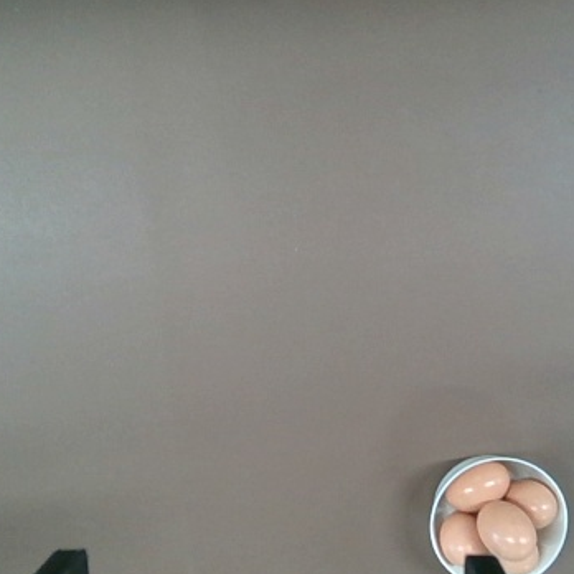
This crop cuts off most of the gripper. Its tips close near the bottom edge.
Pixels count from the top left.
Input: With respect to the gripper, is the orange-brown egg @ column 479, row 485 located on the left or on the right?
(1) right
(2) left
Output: 1
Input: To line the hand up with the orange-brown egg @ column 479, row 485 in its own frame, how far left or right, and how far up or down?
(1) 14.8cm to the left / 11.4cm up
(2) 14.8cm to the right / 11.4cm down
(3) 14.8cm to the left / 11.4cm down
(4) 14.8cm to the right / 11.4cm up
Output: 2
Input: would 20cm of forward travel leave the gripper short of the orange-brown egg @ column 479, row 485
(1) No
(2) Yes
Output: 2
